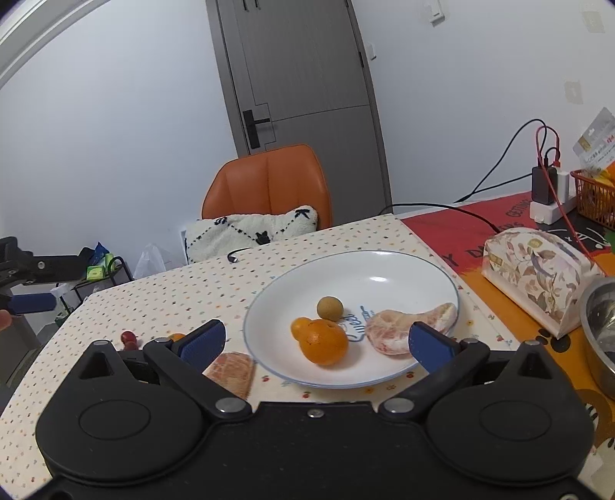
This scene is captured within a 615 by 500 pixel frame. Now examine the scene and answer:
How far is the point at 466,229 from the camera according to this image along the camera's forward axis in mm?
448

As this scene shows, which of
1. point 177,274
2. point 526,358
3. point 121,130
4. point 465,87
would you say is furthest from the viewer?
point 121,130

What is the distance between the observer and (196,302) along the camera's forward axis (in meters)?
0.415

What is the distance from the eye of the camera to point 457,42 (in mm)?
712

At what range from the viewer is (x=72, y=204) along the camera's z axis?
1.499m

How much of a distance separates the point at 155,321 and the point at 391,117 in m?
1.562

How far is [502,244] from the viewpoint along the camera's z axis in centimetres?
27.4

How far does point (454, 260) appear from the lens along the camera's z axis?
1.227ft

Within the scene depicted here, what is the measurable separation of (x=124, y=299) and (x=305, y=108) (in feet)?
4.937

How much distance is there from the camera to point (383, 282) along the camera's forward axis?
0.335 metres

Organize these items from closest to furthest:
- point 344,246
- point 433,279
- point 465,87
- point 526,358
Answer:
point 526,358 → point 433,279 → point 344,246 → point 465,87

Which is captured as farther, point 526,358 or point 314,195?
point 314,195

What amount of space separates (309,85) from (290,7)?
581 mm

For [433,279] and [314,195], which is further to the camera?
[314,195]

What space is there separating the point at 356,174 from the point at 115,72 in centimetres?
178.9

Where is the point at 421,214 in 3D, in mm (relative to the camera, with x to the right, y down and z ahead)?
(212, -78, 547)

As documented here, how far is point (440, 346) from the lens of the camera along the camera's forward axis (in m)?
0.097

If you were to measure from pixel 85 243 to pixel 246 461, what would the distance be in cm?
233.2

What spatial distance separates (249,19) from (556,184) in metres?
1.804

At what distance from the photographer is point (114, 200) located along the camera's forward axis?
1573 mm

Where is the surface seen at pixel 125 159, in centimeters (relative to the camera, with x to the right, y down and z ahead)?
(-123.5, -60.8, 149.4)

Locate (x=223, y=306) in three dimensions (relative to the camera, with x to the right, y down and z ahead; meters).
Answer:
(-0.131, 0.075, 0.388)

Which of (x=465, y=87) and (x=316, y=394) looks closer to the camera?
(x=316, y=394)
